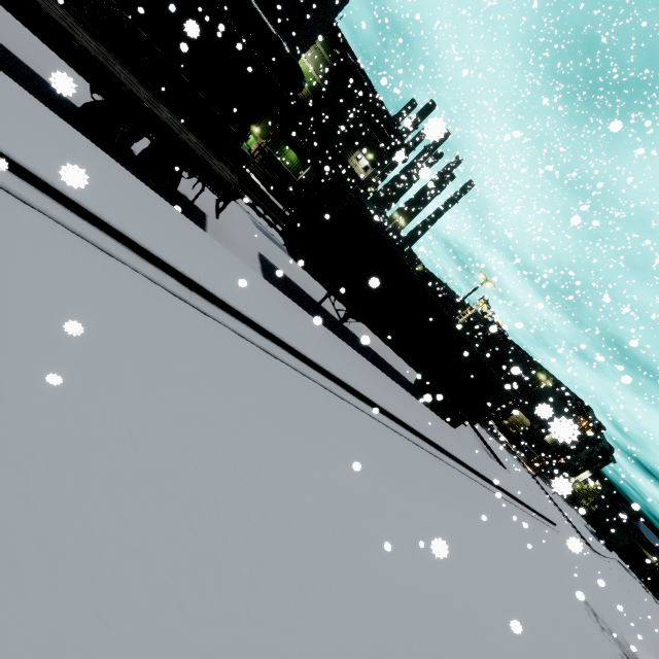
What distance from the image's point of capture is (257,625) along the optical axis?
114 inches

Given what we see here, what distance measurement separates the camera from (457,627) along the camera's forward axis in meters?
5.29

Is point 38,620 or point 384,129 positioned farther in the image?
point 384,129

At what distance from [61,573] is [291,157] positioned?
33062mm

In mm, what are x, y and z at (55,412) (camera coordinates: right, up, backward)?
(-2349, -709, -2820)

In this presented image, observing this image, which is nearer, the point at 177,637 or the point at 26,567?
the point at 26,567

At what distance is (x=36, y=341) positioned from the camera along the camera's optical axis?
10.3ft

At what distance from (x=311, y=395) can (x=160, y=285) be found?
11.9ft

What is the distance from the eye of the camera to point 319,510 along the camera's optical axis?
4.66m

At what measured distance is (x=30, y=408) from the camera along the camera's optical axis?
2693mm

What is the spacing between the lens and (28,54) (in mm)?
8711

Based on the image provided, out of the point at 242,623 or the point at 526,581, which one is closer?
the point at 242,623

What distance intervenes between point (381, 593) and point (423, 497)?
13.1ft

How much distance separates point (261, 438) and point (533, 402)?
86278mm

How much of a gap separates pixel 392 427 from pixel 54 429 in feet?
27.7

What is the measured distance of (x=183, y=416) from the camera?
3895 mm

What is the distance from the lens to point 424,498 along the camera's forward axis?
8039 millimetres

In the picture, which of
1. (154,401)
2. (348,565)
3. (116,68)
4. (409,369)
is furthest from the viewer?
(409,369)

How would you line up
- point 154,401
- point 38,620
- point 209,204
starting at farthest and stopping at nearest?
point 209,204 > point 154,401 > point 38,620

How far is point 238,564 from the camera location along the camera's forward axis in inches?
124

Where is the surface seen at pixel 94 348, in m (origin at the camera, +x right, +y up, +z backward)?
(-2.57, -0.21, -3.60)

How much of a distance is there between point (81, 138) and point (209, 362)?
17.7 feet

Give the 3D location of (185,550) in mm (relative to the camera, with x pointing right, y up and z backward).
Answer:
(-1249, -1921, -2865)
